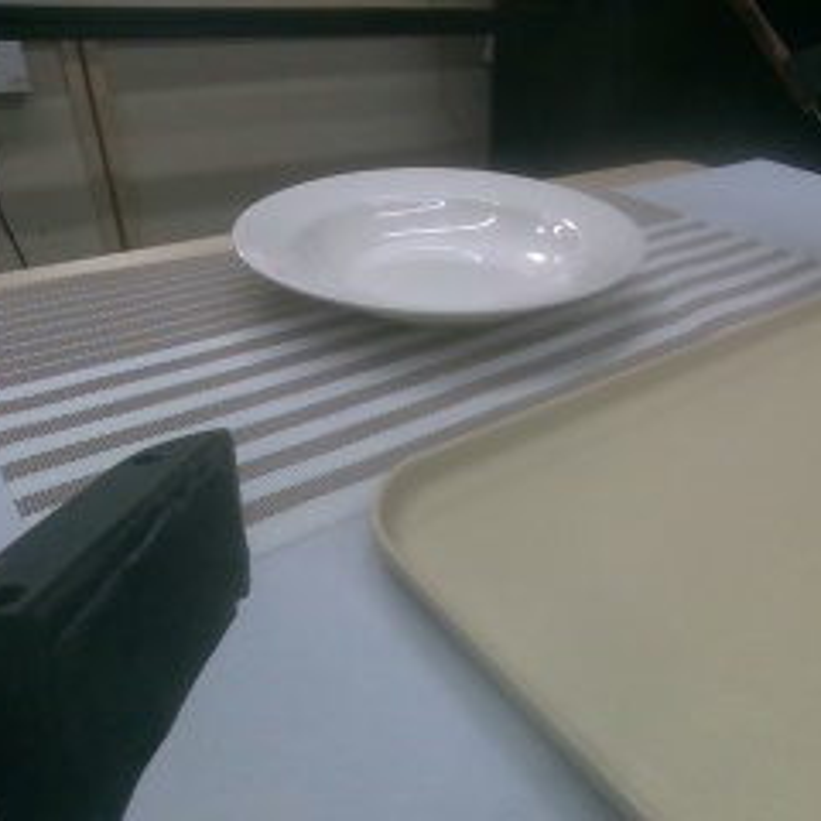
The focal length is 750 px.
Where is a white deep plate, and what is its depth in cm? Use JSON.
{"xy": [439, 241], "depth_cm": 44.8}
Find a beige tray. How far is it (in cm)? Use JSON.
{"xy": [815, 514], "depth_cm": 26.0}
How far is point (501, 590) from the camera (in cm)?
22.1
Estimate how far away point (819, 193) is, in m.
0.628
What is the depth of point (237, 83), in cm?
142.8
